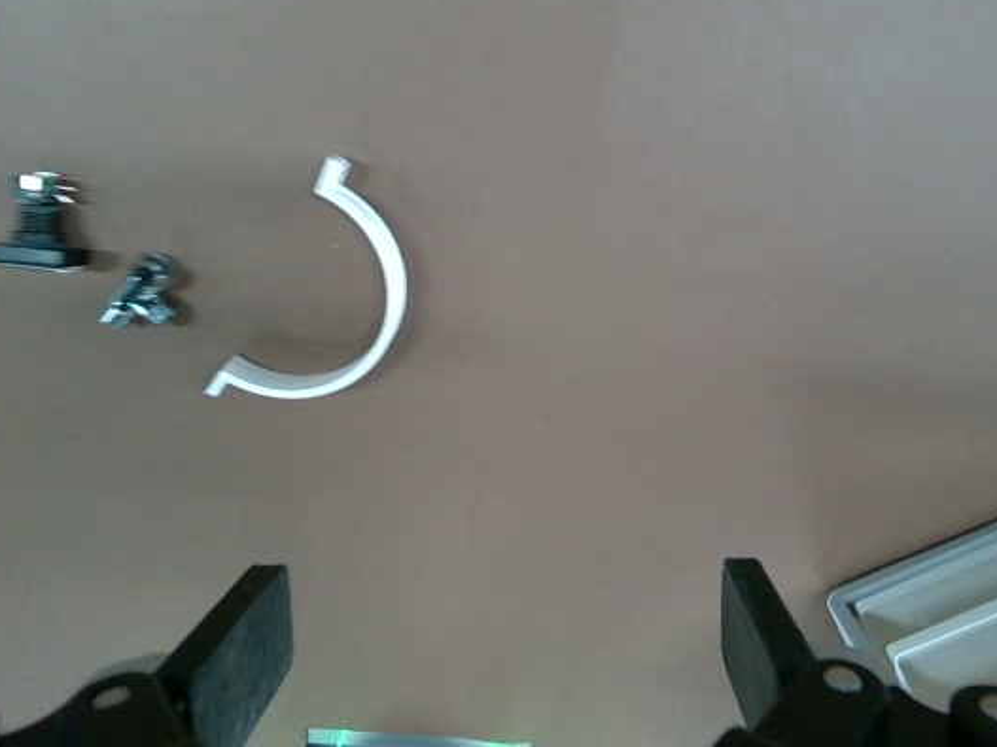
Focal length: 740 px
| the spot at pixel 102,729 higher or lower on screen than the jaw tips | Lower |
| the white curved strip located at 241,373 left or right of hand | Left |
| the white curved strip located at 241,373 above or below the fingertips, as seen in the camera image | Above |
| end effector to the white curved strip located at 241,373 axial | 36.2 centimeters |
